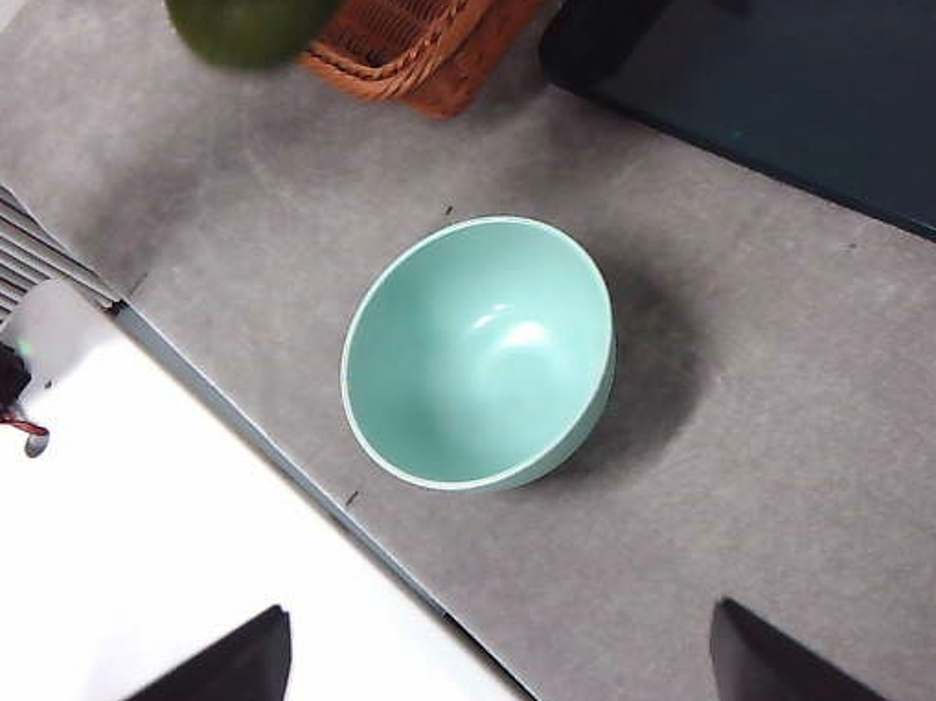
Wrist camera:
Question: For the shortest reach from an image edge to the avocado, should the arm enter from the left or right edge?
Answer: left

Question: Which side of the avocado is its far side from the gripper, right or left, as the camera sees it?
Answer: left

